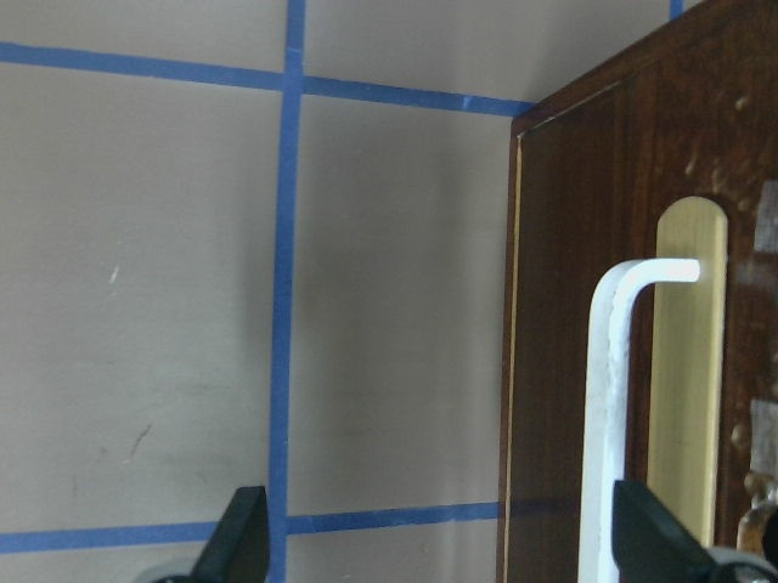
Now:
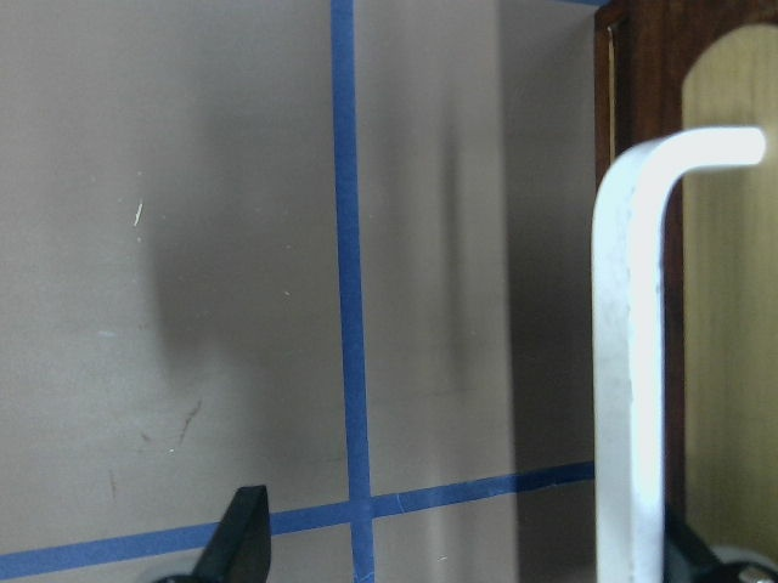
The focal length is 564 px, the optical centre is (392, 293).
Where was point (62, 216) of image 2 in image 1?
[55, 273]
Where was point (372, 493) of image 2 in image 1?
[288, 513]
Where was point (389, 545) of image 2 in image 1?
[300, 560]
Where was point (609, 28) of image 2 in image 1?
[518, 136]
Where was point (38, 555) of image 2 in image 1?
[10, 537]
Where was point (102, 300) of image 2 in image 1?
[79, 339]
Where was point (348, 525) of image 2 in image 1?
hidden
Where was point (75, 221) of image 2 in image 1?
[65, 277]
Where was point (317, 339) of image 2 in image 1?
[250, 381]
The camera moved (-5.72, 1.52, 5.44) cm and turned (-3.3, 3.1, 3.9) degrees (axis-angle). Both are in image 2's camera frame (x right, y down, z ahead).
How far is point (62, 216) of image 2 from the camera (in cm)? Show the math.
Same point in image 1: (55, 273)
Lens distortion: small
With the camera's turn undone = (55, 273) rotated by (3.3, -3.1, -3.9) degrees = (9, 264)
Shift in x = 9 - 62 = -53 px
Pixels from centre = 9 - 392 = -383 px
Depth = (focal length × move right - pixels from centre × move ahead) / shift = (564 × (-5.72) - (-383) × 5.44) / (-53) = (-3226.08 - (-2083.52)) / (-53) = -1142.56 / (-53) = 21.6 cm
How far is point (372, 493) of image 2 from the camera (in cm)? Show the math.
Same point in image 1: (288, 513)
Lens distortion: small
With the camera's turn undone = (288, 513) rotated by (3.3, -3.1, -3.9) degrees = (273, 486)
Shift in x = 273 - 372 = -99 px
Pixels from centre = 273 - 392 = -119 px
Depth = (focal length × move right - pixels from centre × move ahead) / shift = (564 × (-5.72) - (-119) × 5.44) / (-99) = (-3226.08 - (-647.36)) / (-99) = -2578.72 / (-99) = 26.0 cm
